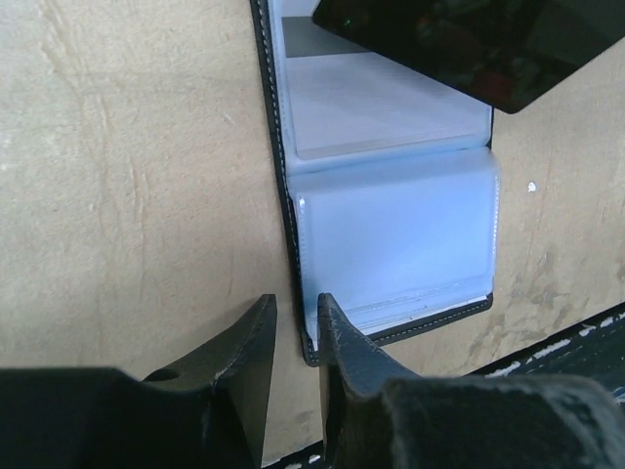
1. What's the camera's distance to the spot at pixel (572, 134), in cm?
19.8 cm.
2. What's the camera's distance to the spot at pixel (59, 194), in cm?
12.4 cm.
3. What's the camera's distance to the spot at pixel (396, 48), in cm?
11.6 cm.
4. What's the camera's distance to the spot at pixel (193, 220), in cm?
14.1 cm.
